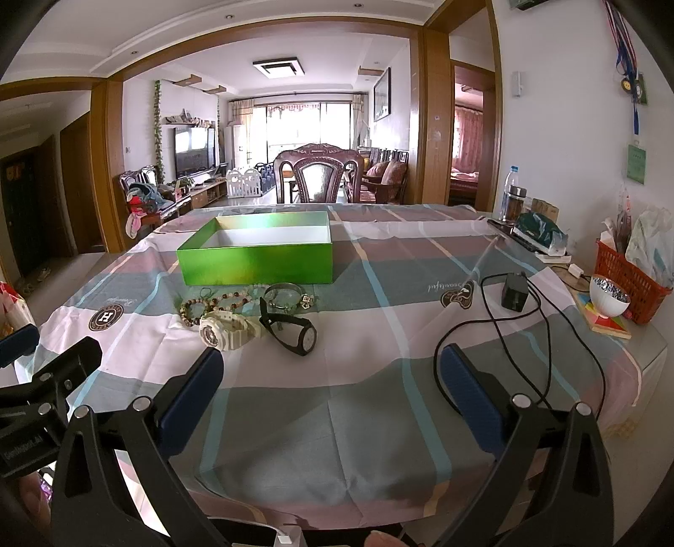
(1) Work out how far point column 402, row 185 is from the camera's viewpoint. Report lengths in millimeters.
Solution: Close to 2698 mm.
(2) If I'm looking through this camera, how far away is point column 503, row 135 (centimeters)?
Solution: I'd say 96.9 cm.
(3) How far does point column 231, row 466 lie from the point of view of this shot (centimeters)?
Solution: Maybe 16.5 cm.
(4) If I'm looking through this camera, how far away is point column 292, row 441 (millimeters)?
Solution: 195 mm, roughly.
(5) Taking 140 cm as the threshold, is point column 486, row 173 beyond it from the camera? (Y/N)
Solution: Y
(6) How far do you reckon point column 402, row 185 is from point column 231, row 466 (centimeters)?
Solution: 290.8 cm or so.
